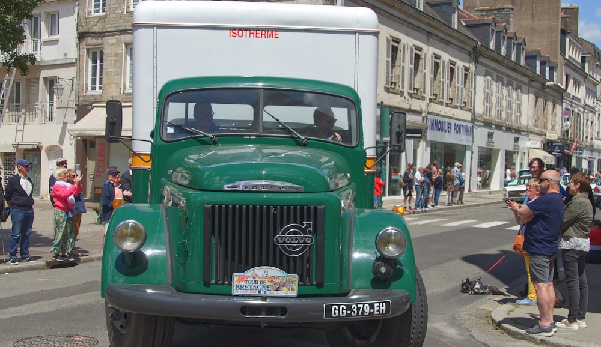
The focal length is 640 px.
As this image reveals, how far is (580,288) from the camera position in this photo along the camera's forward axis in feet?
23.3

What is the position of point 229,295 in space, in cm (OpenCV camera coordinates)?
(-51, 87, 459)

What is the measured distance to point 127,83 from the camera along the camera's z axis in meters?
25.0

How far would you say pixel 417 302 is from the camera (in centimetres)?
515

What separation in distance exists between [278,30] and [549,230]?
3.67 meters

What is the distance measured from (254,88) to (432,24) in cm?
2619

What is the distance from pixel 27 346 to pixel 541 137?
48.6 metres

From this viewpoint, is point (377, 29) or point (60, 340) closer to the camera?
point (60, 340)

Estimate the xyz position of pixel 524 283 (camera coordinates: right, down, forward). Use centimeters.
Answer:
(355, 174, 1022)

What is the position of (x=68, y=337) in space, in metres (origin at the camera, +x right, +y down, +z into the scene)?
(-2.22, 1.57, 6.17)

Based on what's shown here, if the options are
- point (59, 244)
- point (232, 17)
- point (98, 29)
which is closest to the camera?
point (232, 17)

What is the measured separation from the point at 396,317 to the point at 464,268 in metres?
6.65

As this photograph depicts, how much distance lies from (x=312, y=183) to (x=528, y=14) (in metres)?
52.4

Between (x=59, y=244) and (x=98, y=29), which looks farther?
(x=98, y=29)

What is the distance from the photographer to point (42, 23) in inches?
1065

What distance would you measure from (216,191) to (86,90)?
75.3ft

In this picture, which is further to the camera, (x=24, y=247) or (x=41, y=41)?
(x=41, y=41)

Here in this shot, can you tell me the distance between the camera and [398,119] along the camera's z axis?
6.96 metres

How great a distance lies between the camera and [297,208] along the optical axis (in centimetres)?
459

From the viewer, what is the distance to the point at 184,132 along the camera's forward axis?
19.6ft

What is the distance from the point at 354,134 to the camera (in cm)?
628

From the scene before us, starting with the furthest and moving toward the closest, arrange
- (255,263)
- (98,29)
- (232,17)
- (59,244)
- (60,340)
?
(98,29) → (59,244) → (232,17) → (60,340) → (255,263)

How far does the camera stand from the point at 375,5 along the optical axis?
26062 mm
